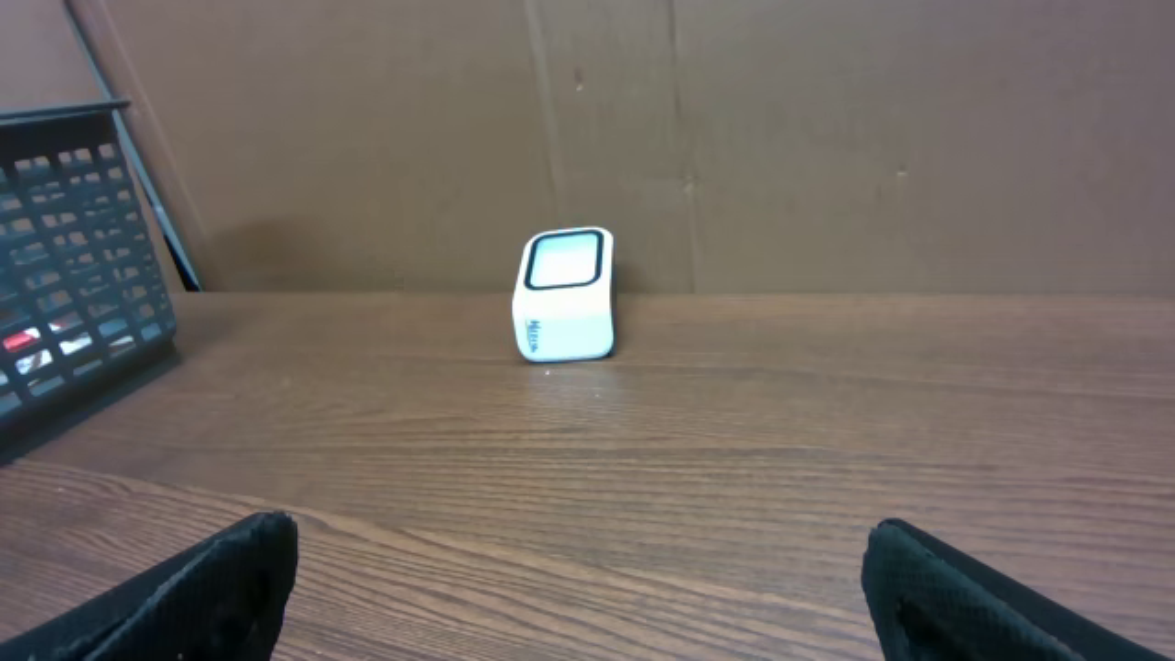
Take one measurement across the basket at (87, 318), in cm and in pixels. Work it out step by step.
Real size ≈ 26.7 cm
Edge pixels: (88, 107), (88, 386)
Size in the image = 386 - 107 = 279 px
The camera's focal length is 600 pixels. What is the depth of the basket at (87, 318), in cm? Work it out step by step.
Depth = focal length × real size / size in the image = 600 × 26.7 / 279 = 57.4 cm
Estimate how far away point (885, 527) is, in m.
0.090
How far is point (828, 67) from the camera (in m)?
0.508
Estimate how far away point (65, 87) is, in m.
0.838
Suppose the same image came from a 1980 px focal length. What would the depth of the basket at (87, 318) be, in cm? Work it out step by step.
Depth = focal length × real size / size in the image = 1980 × 26.7 / 279 = 189.5 cm
